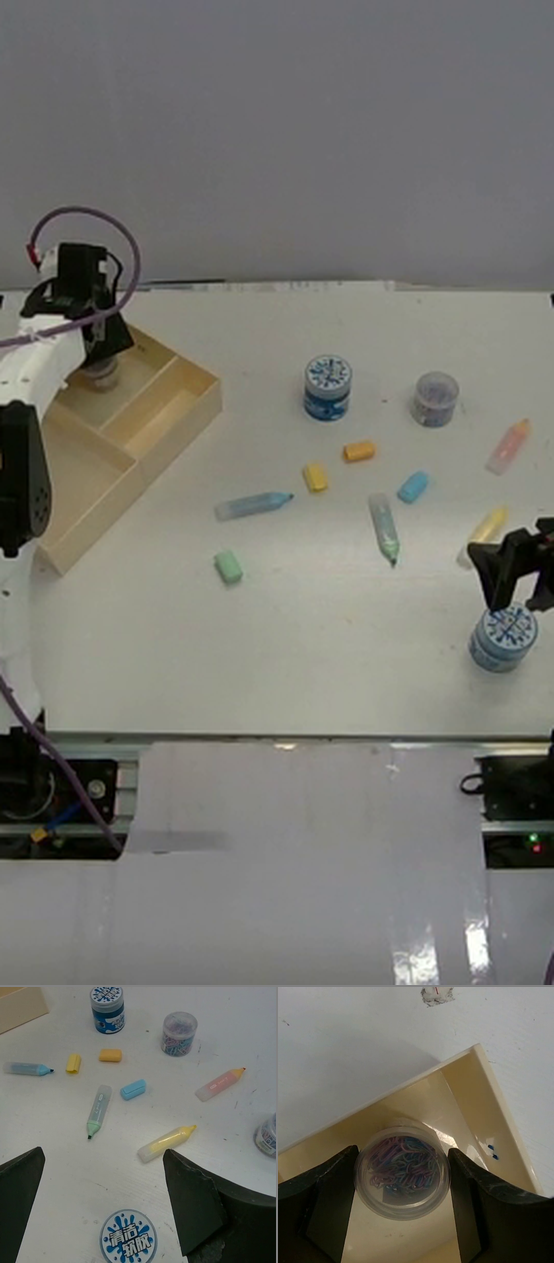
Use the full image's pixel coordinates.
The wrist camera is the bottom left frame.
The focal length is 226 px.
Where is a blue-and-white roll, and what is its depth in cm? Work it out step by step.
Position in the image: (128, 1239)
Endpoints: (100, 1236), (156, 1236)
Size in pixels = 156 - 100 = 56 px
Actual size ≈ 6.1 cm
Depth = focal length · actual size / size in pixels = 226 · 6.1 / 56 = 24.6 cm
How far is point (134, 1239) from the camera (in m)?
0.246
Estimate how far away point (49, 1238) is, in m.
0.318
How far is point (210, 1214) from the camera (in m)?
0.080
